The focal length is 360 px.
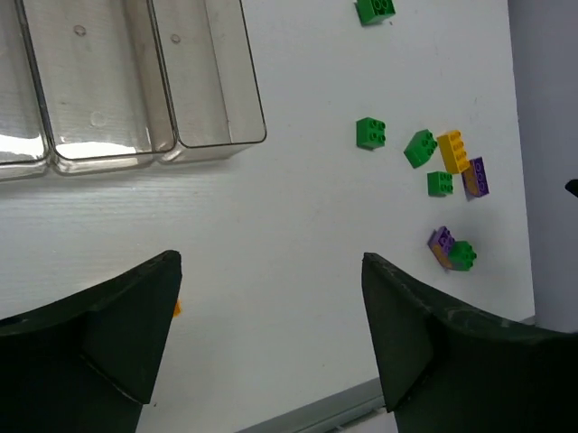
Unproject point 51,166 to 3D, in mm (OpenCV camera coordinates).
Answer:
(-174, -40, 265)

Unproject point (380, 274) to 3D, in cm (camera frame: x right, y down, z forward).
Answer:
(3.3, 1.8, 11.8)

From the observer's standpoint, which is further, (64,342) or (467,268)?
(467,268)

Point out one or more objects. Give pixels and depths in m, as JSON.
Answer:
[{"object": "containers", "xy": [203, 72], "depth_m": 0.338}]

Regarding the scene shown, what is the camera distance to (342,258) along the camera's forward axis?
16.63 inches

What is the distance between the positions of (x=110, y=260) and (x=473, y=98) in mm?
634

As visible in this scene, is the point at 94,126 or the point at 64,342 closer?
the point at 64,342

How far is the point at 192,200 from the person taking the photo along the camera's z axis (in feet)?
1.066

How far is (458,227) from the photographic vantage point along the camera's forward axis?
0.565 m

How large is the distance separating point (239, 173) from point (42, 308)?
27.7cm

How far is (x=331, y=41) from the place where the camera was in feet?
1.428

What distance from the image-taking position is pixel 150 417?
11.53 inches

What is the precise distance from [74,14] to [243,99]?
0.482 ft

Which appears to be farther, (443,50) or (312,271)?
(443,50)

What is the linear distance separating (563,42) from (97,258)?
0.913m

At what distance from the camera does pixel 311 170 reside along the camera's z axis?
405 millimetres

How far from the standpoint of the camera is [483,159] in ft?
2.055

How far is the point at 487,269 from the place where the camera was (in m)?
0.608
